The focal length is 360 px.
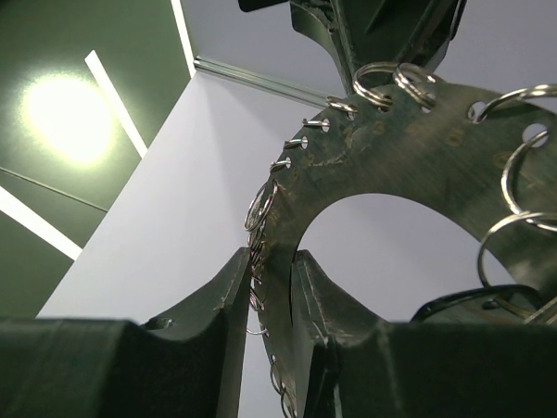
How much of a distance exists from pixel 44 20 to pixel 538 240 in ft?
10.43

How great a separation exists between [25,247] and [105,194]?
22.42 inches

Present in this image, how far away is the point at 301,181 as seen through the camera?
124 millimetres

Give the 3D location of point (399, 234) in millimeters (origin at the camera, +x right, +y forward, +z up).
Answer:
(273, 809, -58)

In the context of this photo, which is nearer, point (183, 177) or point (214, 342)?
point (214, 342)

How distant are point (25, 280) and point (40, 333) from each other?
2696 millimetres

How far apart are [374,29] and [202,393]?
0.528 ft

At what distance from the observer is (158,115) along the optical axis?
97.41 inches

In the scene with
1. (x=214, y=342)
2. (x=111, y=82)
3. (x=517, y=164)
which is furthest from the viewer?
(x=111, y=82)

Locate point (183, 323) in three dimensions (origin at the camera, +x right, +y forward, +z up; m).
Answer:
(-0.019, 0.072, -0.023)

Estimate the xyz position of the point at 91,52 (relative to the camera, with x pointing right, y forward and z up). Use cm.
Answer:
(-125.4, 239.3, 104.9)

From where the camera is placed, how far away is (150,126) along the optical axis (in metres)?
2.47

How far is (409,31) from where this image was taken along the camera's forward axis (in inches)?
6.19

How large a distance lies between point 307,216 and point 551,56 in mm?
774

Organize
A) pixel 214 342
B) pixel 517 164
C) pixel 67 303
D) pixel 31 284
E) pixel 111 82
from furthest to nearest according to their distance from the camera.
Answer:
1. pixel 111 82
2. pixel 31 284
3. pixel 67 303
4. pixel 517 164
5. pixel 214 342

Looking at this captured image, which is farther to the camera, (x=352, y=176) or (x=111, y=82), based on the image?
(x=111, y=82)

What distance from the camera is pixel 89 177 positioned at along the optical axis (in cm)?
238.1

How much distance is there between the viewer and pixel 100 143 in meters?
2.38

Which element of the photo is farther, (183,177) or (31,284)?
(31,284)

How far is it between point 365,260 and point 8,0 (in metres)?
3.11

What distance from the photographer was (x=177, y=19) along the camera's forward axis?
8.357 feet

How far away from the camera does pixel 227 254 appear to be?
78.4cm

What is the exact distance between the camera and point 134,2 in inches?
100.46
